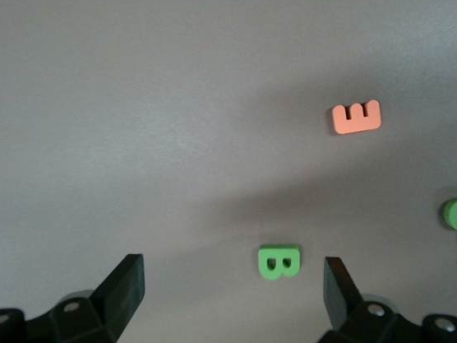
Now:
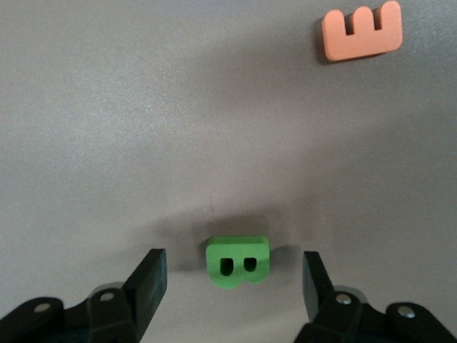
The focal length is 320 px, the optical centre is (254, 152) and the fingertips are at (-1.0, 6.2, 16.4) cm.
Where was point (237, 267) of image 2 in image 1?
[278, 265]
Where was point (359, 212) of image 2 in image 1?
[359, 229]
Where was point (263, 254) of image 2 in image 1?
[295, 256]
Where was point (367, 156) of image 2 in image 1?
[363, 192]
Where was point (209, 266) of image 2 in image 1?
[260, 263]
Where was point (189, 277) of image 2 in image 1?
[246, 271]
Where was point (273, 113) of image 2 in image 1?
[302, 165]
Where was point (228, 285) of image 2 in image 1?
[272, 276]
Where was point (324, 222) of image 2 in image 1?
[336, 235]
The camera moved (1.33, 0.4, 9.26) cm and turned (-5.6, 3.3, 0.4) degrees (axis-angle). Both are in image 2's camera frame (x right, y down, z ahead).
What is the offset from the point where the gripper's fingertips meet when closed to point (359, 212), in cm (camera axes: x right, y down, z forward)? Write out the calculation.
Match in image 1: (359, 229)
Lens distortion: small
With the camera's turn undone = (359, 229) rotated by (5.6, -3.3, -0.4) degrees = (338, 195)
Disparity in x = 338 − 359 = -21 px
Pixels from centre = 338 − 254 = 84 px
Depth = (focal length × move right − pixels from centre × move ahead) / disparity = (320 × 1.33 − 84 × 9.26) / (-21) = (425.6 − 777.84) / (-21) = -352.24 / (-21) = 16.8 cm
Right of the camera = (x − centre x) × depth / focal length = (359 − 254) × 16.8 / 320 = 5.5 cm
Down from the camera = (y − centre y) × depth / focal length = (212 − 152) × 16.8 / 320 = 3.1 cm
Offset = (right, down, depth) − fingertips = (5.5, 3.1, 16.8) − (-1.0, 6.2, 16.4) = (6.5, -3.1, 0.4) cm
If I closed now, would that point be between the fingertips? no
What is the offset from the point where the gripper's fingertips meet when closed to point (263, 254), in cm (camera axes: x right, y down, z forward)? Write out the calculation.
Match in image 1: (295, 256)
Lens distortion: small
With the camera's turn undone = (295, 256) rotated by (5.6, -3.3, -0.4) degrees = (276, 222)
Disparity in y = 222 − 254 = -32 px
Pixels from centre = 222 − 152 = 70 px
Depth = (focal length × move down − pixels from centre × move ahead) / disparity = (320 × 0.4 − 70 × 9.26) / (-32) = (128 − 648.2) / (-32) = -520.2 / (-32) = 16.3 cm
Right of the camera = (x − centre x) × depth / focal length = (263 − 254) × 16.3 / 320 = 0.5 cm
Down from the camera = (y − centre y) × depth / focal length = (254 − 152) × 16.3 / 320 = 5.2 cm
Offset = (right, down, depth) − fingertips = (0.5, 5.2, 16.3) − (-1.0, 6.2, 16.4) = (1.5, -1.0, -0.1) cm
If I closed now, would that point be between the fingertips? maybe
